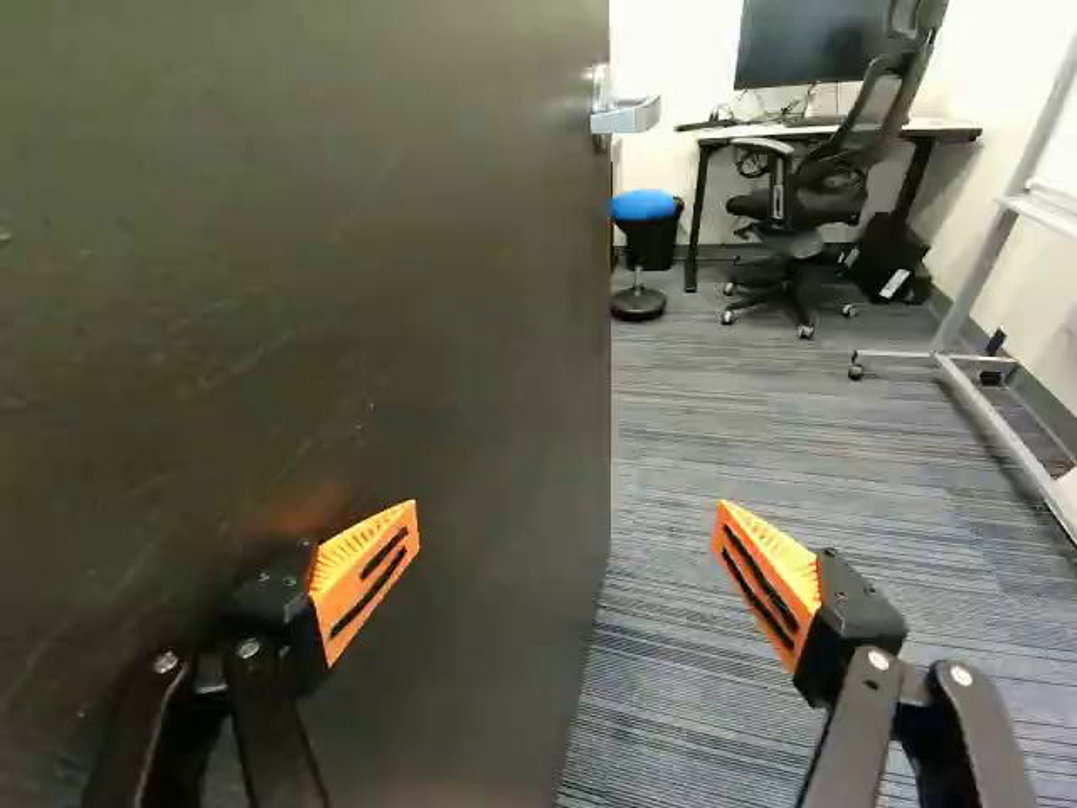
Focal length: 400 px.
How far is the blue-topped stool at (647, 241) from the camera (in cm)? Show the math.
True size ≈ 59.9 cm
Edges: (647, 191), (647, 318)
Size in pixels = 318 - 191 = 127 px
Depth = focal length · true size / size in pixels = 400 · 59.9 / 127 = 188.7 cm
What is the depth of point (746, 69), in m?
2.062
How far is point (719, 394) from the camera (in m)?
1.645
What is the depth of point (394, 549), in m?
0.173
